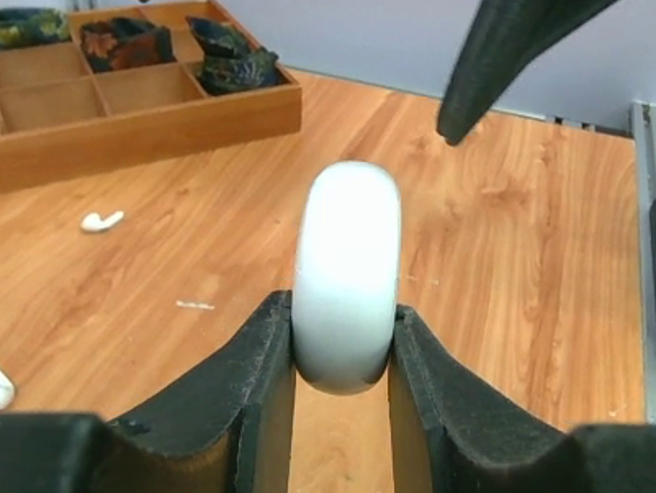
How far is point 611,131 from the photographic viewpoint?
705 mm

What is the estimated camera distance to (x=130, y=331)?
41.8cm

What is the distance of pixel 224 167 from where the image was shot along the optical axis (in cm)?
57.0

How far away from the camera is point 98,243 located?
482 millimetres

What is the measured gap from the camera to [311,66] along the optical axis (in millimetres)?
833

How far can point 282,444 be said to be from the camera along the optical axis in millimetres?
117

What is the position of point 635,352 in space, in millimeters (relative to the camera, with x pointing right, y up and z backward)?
(205, -71, -420)

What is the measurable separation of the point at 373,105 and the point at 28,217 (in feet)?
1.17

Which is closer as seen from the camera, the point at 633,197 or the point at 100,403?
the point at 100,403

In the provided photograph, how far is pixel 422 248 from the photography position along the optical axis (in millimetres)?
496

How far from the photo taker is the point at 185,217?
51.3cm

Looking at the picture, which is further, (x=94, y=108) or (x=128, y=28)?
(x=128, y=28)

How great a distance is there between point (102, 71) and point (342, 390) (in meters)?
0.56

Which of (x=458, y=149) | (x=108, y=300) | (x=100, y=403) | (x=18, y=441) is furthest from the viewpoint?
(x=458, y=149)

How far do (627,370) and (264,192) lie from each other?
0.31 meters

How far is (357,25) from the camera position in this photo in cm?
77.8

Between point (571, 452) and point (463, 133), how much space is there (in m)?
0.09

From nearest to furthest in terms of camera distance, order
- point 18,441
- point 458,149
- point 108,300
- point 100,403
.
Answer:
point 18,441
point 100,403
point 108,300
point 458,149

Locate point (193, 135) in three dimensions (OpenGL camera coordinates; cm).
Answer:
(-12.0, 10.0, -57.4)

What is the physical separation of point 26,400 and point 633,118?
2.096 ft

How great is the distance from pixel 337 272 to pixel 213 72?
20.33 inches

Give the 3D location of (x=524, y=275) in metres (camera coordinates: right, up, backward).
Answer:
(0.147, -0.022, -0.475)
